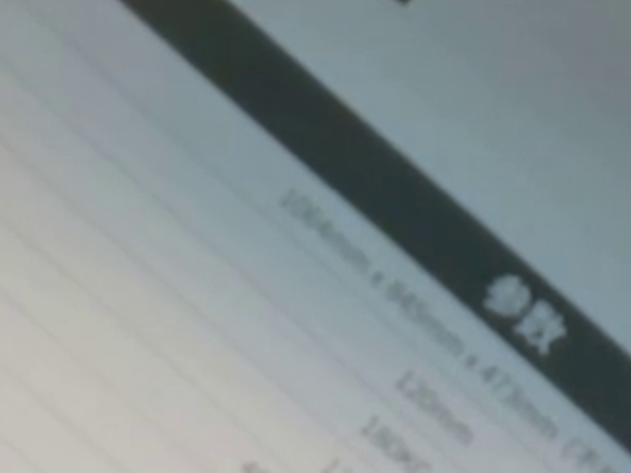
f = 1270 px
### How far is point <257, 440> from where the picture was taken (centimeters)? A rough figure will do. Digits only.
14

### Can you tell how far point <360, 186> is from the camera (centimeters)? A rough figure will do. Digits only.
13

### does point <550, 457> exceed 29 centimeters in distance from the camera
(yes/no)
No.

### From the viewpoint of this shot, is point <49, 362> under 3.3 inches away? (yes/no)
No.

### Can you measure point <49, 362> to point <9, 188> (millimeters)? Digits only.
19

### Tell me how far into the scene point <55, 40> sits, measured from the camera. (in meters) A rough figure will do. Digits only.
0.14

